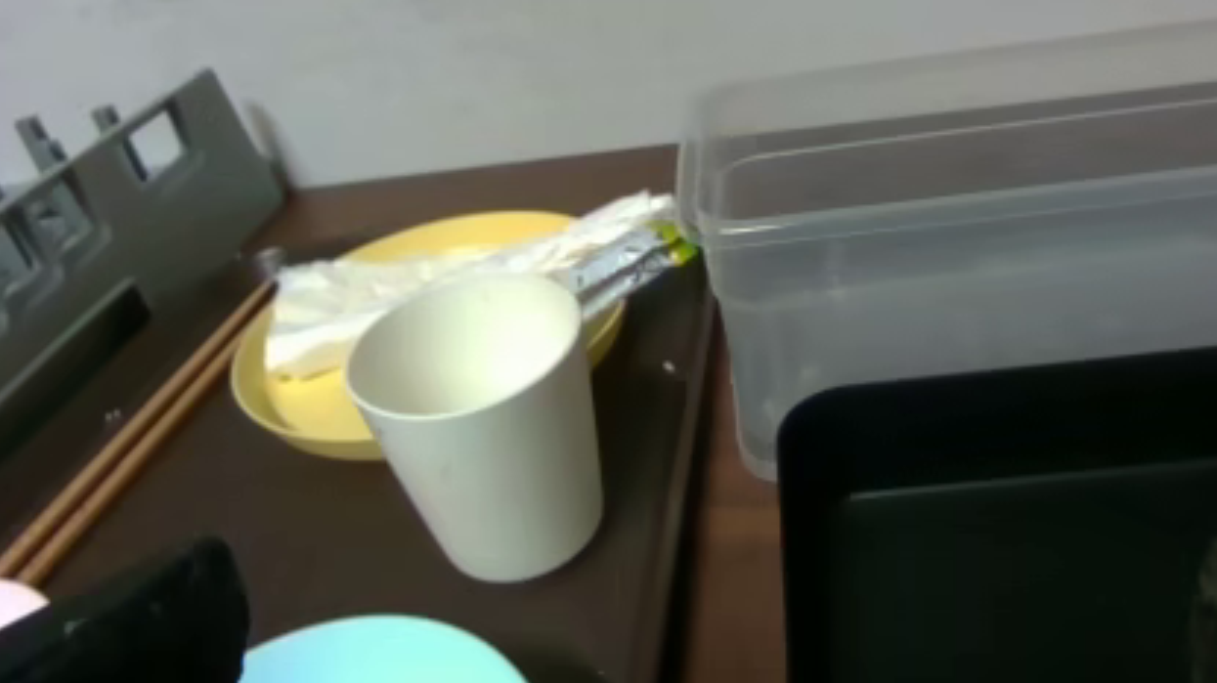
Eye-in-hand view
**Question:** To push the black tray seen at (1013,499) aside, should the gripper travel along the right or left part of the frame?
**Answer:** Right.

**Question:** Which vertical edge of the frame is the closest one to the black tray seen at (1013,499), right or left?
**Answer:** Right.

